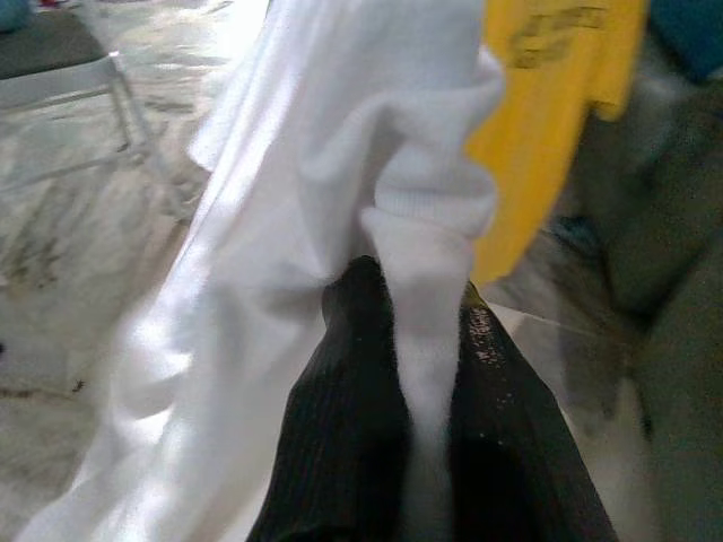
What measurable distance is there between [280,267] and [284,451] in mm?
42

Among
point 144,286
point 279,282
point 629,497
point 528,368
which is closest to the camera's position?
point 528,368

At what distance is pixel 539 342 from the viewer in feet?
3.063

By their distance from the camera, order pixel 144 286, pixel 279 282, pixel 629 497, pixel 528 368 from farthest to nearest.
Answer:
pixel 144 286
pixel 629 497
pixel 279 282
pixel 528 368

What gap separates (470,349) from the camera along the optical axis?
61 mm

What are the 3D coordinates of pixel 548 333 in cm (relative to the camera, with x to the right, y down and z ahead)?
(39.4, 14.1, 94.8)

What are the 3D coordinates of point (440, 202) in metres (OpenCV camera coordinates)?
(0.013, -0.010, 0.072)

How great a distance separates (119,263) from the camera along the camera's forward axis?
100.9 centimetres

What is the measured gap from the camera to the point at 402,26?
2.75 inches

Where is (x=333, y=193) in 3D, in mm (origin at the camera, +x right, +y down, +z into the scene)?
(-4, -12, 76)

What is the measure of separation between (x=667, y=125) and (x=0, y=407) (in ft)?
4.348

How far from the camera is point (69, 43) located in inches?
34.38

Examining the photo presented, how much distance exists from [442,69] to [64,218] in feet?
4.113

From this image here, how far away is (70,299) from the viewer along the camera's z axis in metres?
0.940

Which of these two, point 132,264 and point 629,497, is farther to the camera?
point 132,264

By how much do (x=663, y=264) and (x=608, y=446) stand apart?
0.348 m

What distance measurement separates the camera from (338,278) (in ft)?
0.265

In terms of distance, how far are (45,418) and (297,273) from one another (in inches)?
37.66

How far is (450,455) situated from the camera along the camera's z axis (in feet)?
0.185

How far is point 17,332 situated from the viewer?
35.12 inches

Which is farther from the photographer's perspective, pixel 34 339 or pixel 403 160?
pixel 34 339

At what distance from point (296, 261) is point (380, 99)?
0.033 meters
